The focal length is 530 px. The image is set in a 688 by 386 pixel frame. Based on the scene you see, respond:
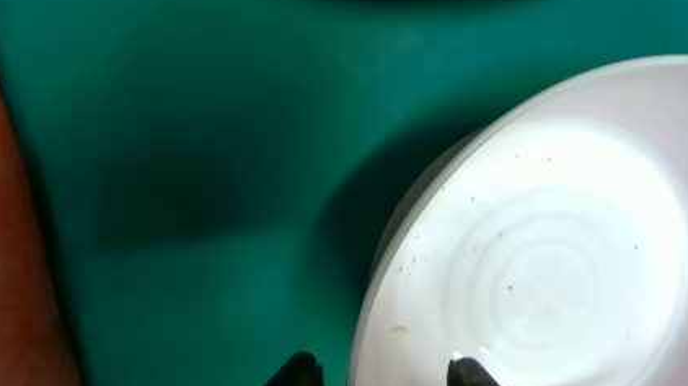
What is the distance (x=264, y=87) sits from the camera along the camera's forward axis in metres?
0.125

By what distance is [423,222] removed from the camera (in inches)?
5.20

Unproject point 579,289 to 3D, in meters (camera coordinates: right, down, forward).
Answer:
(0.065, 0.026, 0.140)

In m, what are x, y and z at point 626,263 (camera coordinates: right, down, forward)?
(0.078, 0.019, 0.141)

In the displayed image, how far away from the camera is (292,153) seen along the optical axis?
12.9cm

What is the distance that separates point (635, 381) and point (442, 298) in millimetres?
64

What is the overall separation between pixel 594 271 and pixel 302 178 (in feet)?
0.272

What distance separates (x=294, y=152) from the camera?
129 mm

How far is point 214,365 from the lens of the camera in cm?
13.5

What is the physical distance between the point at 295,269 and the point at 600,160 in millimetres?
84

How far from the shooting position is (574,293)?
0.140 meters

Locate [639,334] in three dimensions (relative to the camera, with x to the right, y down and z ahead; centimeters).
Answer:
(8.5, 4.1, 14.4)

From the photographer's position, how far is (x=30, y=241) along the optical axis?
0.114 m

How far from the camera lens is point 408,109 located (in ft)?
0.425

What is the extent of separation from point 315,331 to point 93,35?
8.6 cm

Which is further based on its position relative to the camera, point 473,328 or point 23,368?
point 473,328

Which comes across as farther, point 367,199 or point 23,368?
point 367,199

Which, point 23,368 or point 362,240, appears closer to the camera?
point 23,368

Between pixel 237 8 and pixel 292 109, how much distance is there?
0.026 meters

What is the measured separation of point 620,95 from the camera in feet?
0.356

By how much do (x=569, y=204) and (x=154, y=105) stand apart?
106mm
